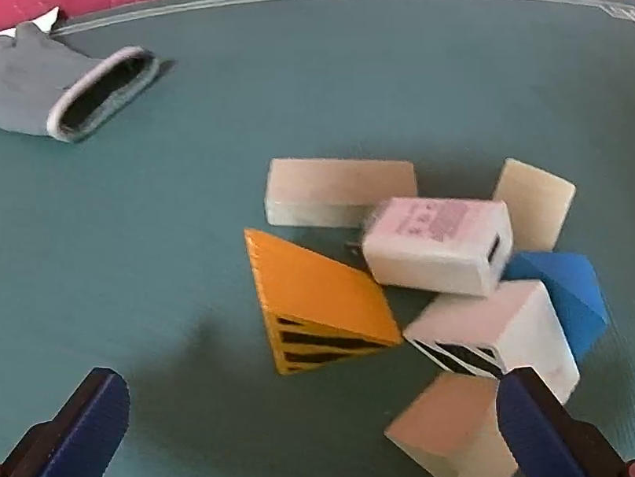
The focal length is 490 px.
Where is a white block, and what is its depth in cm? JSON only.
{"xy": [420, 244], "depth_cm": 15.2}
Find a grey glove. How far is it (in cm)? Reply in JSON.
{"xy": [27, 84], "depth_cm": 26.9}
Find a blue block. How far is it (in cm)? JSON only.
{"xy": [568, 276], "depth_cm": 13.8}
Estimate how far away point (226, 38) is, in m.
0.324
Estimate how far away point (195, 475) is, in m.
0.130
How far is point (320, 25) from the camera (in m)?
0.333
